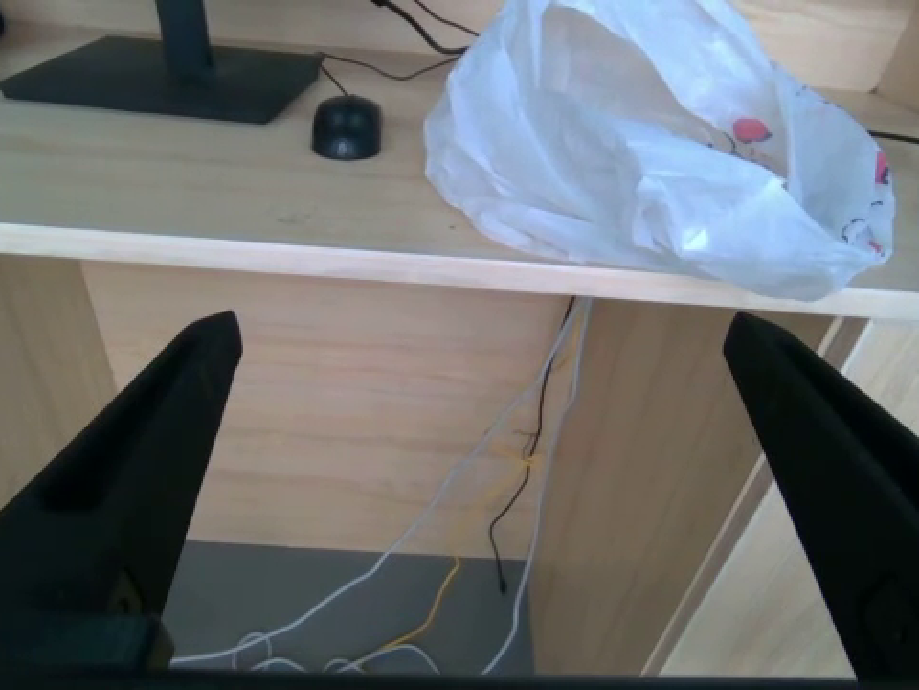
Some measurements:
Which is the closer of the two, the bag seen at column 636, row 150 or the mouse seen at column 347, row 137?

The bag.

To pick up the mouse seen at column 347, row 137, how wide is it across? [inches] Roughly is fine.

2 inches.

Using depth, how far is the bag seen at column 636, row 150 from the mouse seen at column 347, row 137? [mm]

250 millimetres.

